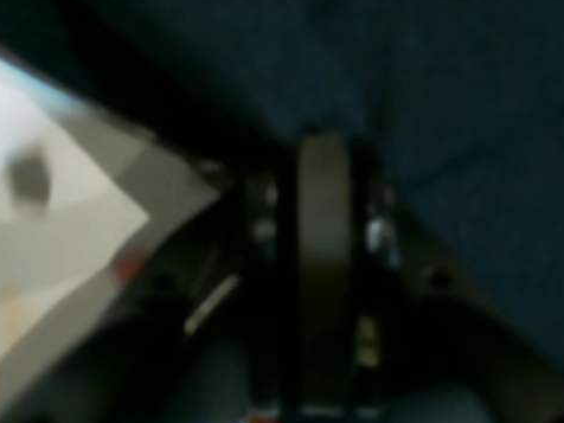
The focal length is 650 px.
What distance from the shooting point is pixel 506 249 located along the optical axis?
137 mm

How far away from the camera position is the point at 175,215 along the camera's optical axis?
0.118m

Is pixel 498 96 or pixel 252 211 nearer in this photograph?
pixel 252 211

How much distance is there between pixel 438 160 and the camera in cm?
13.0

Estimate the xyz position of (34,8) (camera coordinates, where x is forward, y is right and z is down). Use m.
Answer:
(0.105, -0.040, -0.033)

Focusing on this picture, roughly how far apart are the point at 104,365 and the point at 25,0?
2.52 inches

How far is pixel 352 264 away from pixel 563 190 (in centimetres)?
6.7

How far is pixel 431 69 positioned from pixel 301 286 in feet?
0.191

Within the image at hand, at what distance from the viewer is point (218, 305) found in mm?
87

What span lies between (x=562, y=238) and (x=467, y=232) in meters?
0.024

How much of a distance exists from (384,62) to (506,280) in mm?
54

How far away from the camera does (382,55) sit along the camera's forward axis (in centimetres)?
12.7

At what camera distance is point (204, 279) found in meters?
0.088

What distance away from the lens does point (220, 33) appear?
108mm

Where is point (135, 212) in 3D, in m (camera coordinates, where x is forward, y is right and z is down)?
(0.117, -0.026, 0.000)

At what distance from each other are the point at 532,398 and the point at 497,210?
75 millimetres

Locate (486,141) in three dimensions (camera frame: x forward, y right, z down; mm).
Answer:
(133, 43, -15)

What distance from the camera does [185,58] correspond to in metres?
0.105

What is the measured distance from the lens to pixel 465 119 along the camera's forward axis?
132mm
